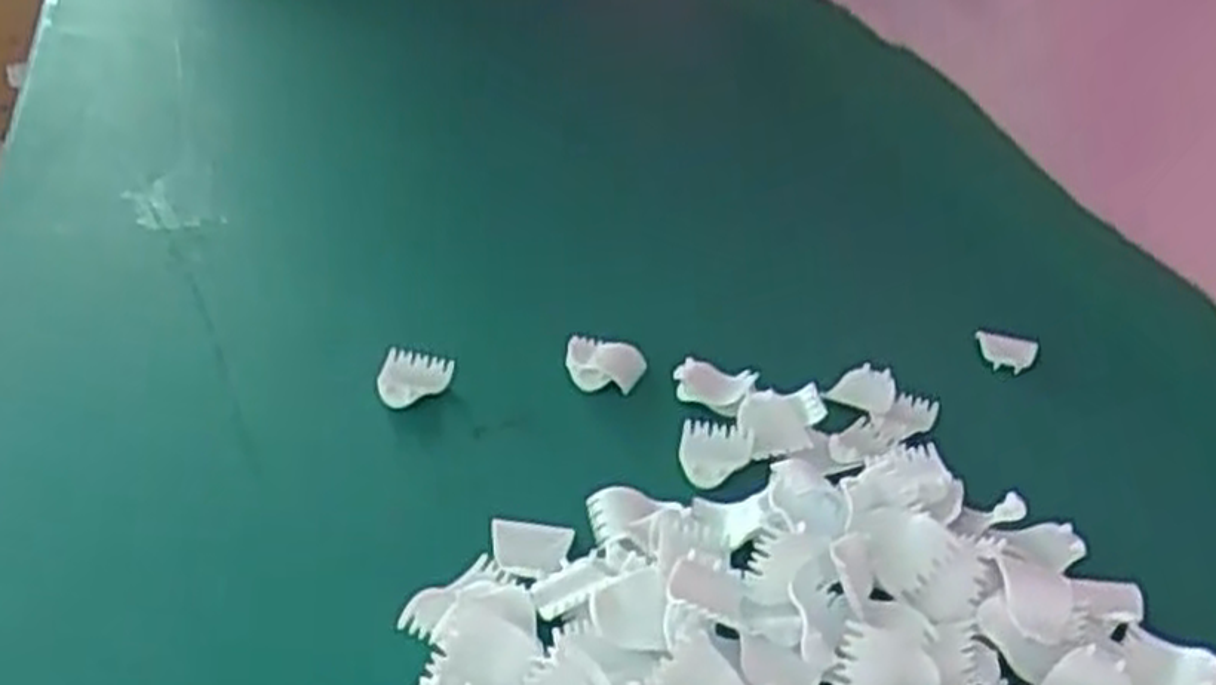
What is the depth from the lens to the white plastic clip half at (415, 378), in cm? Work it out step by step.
Edges: (376, 378), (452, 378)
Actual size across the line of sight ≈ 4.5 cm
Apparent size = 452 − 376 = 76 px
Focal length ≈ 1190 px
Distance = focal length × actual size / apparent size = 1190 × 4.5 / 76 = 70.5 cm
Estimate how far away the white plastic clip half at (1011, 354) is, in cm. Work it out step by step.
Edges: (974, 337), (1038, 351)
Actual size across the line of sight ≈ 4.7 cm
Apparent size = √((1038 − 974)² + (351 − 337)²) = 66 px
Distance = focal length × actual size / apparent size = 1190 × 4.7 / 66 = 84.7 cm
